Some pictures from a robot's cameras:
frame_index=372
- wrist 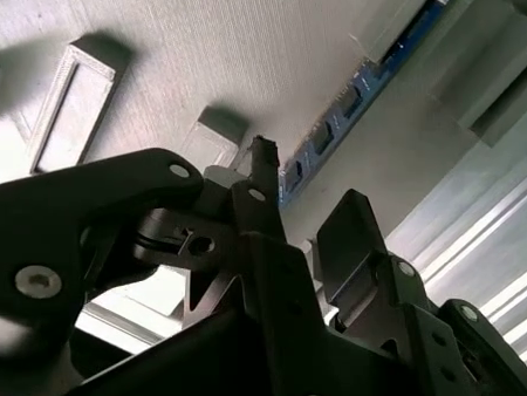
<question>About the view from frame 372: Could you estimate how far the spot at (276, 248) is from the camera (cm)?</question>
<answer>9.9 centimetres, roughly.</answer>
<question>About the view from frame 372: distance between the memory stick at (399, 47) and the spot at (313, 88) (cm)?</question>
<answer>The distance is about 3.8 centimetres.</answer>
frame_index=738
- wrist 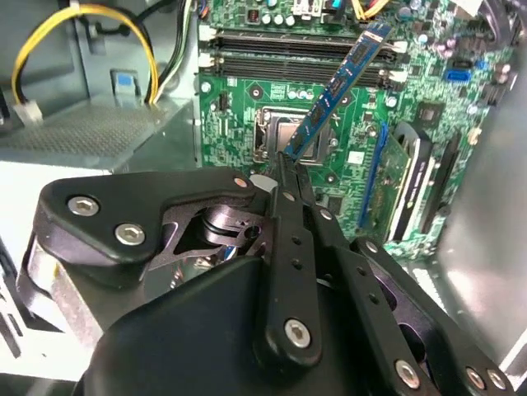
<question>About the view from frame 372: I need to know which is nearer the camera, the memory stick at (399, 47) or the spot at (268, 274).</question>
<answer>That's the spot at (268, 274).</answer>
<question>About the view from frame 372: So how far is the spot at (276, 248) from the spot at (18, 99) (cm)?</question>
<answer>12.8 centimetres</answer>
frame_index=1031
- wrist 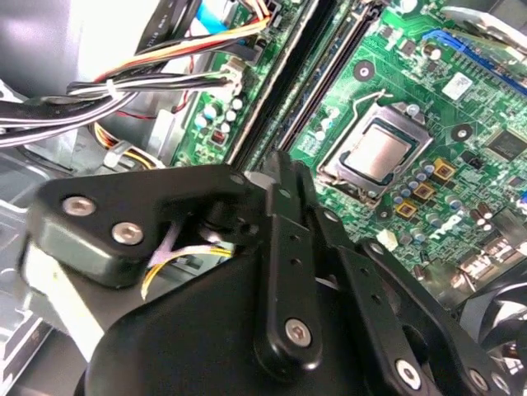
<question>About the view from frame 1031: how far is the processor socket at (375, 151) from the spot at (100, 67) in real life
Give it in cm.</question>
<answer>Approximately 19.5 centimetres.</answer>
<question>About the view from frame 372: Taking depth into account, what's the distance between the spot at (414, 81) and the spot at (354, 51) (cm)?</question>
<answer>It comes to 2.3 centimetres.</answer>
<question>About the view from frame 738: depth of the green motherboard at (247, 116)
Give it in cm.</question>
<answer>Roughly 29.1 centimetres from the viewpoint.</answer>
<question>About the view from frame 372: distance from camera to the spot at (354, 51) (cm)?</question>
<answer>Approximately 15.7 centimetres.</answer>
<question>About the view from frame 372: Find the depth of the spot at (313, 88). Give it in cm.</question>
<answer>It's roughly 16.4 centimetres from the lens.</answer>
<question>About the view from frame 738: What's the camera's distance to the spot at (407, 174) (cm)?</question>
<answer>The depth is 23.0 centimetres.</answer>
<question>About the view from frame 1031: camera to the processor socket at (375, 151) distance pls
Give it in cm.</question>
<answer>Looks like 21.1 centimetres.</answer>
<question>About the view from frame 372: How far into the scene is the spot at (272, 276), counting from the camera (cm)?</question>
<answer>Close to 9.0 centimetres.</answer>
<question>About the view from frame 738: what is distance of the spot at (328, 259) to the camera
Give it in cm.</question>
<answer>The camera is 10.5 centimetres from the spot at (328, 259).</answer>
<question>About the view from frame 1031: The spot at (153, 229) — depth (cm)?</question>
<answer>I'd say 7.8 centimetres.</answer>
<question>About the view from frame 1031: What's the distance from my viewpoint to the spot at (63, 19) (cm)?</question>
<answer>It's 20.9 centimetres away.</answer>
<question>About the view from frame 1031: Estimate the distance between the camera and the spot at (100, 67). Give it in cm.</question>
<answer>I'd say 22.4 centimetres.</answer>
